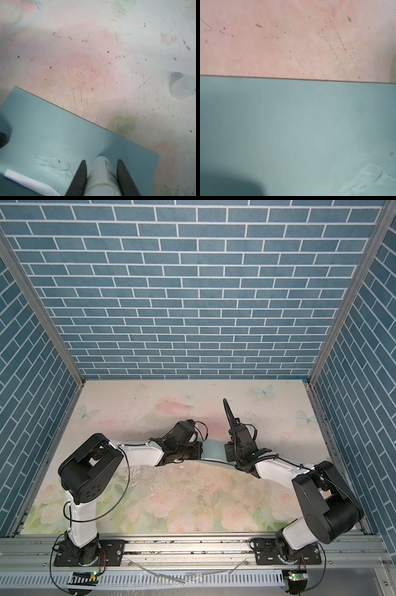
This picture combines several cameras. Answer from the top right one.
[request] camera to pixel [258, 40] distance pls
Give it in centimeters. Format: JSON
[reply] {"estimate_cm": 10.6}
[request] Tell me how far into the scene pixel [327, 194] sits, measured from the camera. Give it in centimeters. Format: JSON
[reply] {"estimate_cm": 12.1}
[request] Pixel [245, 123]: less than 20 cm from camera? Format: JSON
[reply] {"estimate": true}
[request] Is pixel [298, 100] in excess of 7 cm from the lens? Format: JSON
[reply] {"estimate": true}
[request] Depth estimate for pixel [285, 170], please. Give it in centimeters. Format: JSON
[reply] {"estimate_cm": 10.7}
